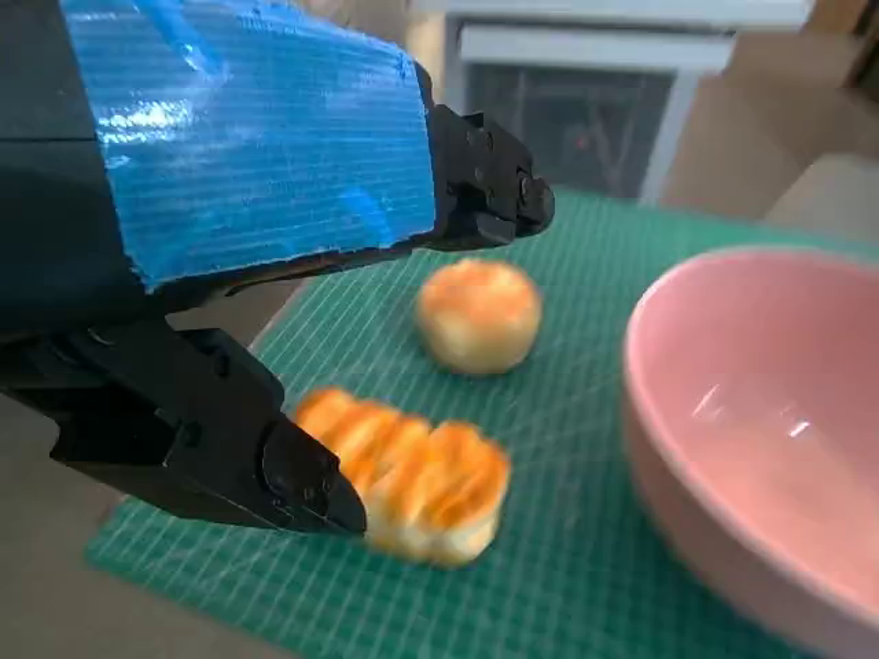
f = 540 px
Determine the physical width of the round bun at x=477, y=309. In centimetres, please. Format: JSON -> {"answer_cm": 7.6}
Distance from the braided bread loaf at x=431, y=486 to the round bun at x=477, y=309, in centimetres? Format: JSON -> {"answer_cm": 11.7}
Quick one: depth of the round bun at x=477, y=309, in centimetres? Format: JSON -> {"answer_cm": 31.6}
